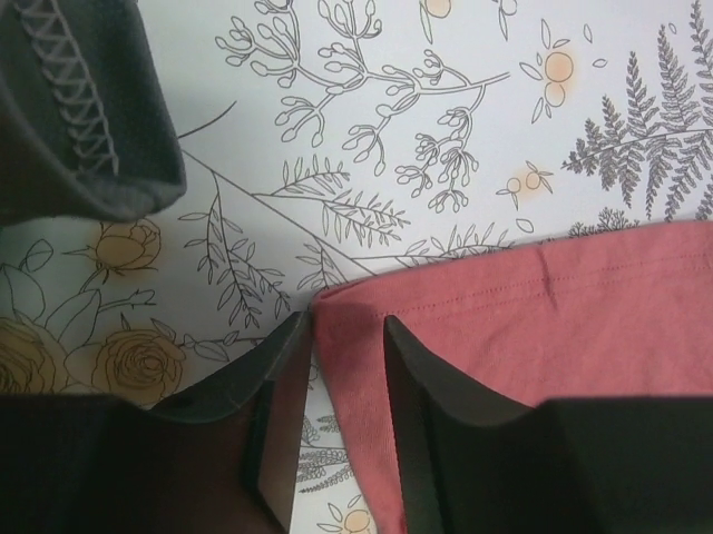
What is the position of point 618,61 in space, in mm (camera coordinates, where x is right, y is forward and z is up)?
(108, 172, 83)

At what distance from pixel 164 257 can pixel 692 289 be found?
22.9 cm

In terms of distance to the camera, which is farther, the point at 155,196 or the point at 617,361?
the point at 617,361

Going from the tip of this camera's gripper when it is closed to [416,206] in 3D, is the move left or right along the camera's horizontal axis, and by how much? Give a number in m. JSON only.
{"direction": "right", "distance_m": 0.026}

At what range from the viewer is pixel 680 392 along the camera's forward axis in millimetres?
210

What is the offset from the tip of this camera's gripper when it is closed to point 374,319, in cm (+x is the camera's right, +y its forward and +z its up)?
(1.1, 1.0, 0.0)

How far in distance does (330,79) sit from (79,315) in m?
0.109

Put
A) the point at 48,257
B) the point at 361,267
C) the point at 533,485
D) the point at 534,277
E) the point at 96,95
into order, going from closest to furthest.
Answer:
the point at 533,485 → the point at 96,95 → the point at 48,257 → the point at 361,267 → the point at 534,277

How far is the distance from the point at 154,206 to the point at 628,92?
19.1 cm

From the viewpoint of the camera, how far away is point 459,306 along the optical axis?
0.169m

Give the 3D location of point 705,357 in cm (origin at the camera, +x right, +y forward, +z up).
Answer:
(17.6, 21.2, -4.3)

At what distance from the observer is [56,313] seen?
5.16 inches

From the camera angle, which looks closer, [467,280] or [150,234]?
[150,234]

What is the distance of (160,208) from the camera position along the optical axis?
69 millimetres

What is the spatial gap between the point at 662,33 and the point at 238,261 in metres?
0.191

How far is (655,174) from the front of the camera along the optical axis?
18.6 cm

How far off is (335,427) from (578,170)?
140mm

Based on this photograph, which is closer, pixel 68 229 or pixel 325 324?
pixel 68 229

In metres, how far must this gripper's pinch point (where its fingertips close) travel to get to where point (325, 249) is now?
0.026

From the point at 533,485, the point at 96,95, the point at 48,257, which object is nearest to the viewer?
the point at 533,485

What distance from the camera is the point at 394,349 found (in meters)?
0.107

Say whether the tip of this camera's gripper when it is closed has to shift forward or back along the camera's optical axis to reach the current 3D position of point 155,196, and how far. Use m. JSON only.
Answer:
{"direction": "back", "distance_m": 0.083}

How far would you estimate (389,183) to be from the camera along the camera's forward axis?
0.154 m

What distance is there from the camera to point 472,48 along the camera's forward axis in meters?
0.154

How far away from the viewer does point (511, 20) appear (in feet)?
0.513

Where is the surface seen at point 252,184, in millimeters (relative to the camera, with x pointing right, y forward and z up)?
(-31, 141, 28)

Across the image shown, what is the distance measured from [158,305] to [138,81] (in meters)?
0.085
